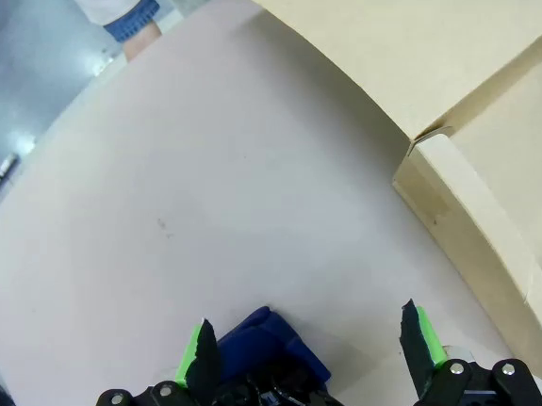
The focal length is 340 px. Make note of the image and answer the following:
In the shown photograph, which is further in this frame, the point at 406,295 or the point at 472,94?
the point at 406,295

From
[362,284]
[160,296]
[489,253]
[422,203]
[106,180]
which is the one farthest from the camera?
[106,180]

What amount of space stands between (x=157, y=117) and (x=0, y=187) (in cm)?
188.3

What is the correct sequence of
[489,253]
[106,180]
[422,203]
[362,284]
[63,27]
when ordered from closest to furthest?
1. [489,253]
2. [422,203]
3. [362,284]
4. [106,180]
5. [63,27]

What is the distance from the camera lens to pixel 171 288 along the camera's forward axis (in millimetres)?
258

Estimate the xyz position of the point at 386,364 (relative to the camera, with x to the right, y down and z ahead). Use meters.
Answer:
(0.083, 0.116, 0.217)

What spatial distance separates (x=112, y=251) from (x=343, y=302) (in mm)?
197

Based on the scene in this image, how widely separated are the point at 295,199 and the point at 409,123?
0.11 metres

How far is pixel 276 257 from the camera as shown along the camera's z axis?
0.810 feet

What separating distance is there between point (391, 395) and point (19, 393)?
1.296ft

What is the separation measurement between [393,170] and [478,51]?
0.360 ft

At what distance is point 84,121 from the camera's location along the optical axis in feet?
1.01

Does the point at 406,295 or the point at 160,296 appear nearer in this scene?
the point at 406,295

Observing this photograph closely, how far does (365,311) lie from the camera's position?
0.23 meters

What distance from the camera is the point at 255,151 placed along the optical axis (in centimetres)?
26.5

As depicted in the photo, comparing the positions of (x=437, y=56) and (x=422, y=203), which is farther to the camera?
(x=422, y=203)

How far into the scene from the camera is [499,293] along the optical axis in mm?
163

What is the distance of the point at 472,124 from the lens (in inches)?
9.20

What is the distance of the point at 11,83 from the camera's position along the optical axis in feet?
4.62

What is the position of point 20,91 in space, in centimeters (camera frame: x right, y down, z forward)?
(-141.9, -63.8, 148.7)

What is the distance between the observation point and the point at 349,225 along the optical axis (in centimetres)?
24.1

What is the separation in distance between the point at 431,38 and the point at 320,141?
0.12 metres

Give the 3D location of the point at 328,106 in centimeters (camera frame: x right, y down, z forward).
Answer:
(4.5, -7.6, 26.0)
